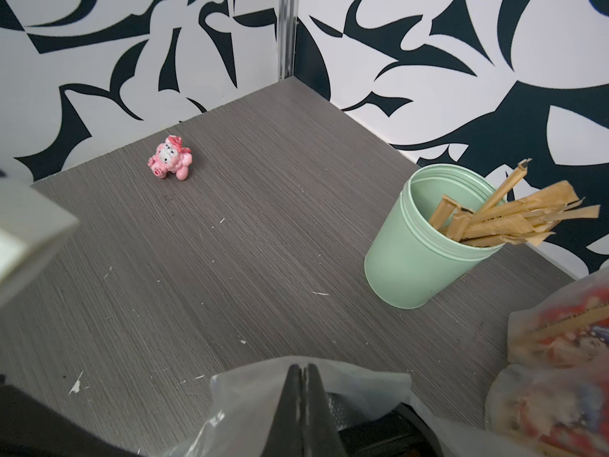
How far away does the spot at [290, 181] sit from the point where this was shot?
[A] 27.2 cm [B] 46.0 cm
[B]
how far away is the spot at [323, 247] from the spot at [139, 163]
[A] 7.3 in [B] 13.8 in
[B]
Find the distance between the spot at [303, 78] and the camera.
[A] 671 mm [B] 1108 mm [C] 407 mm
[A]
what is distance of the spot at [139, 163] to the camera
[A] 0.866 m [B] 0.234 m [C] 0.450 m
[C]
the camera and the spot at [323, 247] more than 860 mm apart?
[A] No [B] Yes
[A]
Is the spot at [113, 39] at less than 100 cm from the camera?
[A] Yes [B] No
[A]
